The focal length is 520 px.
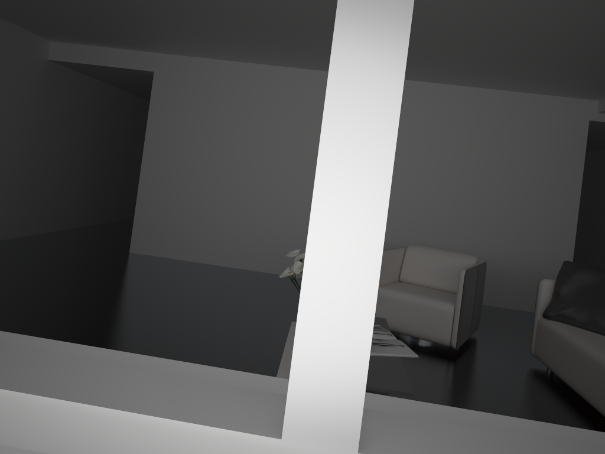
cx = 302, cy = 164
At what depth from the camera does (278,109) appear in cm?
631

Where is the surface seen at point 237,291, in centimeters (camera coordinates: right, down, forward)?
(-64, 125, 511)

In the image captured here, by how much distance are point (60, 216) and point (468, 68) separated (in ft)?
18.9

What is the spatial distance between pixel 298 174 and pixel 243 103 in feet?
3.64

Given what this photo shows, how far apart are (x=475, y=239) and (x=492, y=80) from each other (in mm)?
1819

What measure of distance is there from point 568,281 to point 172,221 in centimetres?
437

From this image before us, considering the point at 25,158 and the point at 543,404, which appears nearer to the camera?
the point at 543,404

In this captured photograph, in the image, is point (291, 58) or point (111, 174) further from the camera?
point (111, 174)

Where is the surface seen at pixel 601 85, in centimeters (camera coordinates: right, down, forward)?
(301, -80, 525)

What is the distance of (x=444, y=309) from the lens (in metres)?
3.99

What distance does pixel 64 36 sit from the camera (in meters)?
6.21

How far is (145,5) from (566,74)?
396cm

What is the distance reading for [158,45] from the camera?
6.03m

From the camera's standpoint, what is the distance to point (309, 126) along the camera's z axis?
6.27 m

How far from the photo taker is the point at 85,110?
7.68 m

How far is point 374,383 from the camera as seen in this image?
2363 mm

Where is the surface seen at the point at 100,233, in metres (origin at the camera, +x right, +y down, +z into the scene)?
(-2.97, 1.01, 7.63)

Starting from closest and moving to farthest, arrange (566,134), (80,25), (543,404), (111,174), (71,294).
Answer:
(543,404) → (71,294) → (80,25) → (566,134) → (111,174)

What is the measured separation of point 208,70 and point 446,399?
183 inches

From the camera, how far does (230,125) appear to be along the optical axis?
20.9 feet

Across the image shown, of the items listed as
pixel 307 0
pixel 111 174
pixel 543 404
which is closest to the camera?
pixel 543 404

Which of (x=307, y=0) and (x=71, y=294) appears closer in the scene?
(x=307, y=0)

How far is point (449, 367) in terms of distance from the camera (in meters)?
3.68
